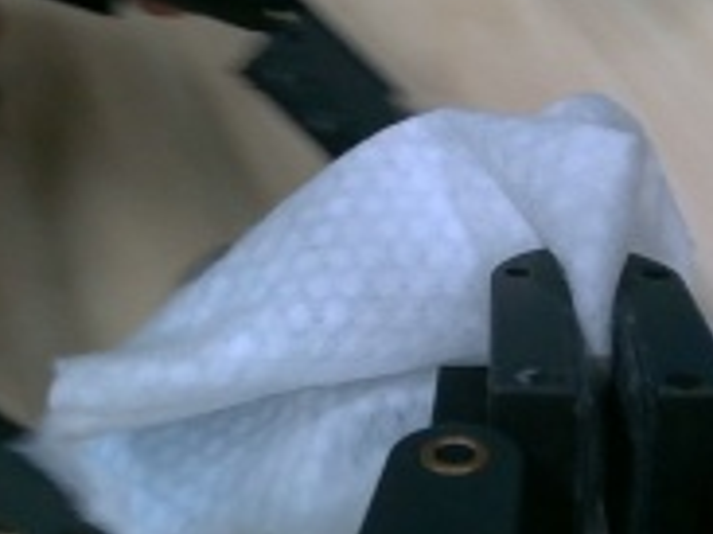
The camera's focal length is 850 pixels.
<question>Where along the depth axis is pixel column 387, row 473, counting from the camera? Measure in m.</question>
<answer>0.066</answer>
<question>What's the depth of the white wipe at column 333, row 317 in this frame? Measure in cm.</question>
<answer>9.4</answer>
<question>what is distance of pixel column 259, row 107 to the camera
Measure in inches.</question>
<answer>7.4</answer>
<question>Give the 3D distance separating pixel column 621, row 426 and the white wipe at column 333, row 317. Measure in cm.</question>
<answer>3.3</answer>
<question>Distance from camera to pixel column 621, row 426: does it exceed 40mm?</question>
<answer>yes</answer>
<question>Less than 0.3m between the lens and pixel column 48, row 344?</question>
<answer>yes</answer>
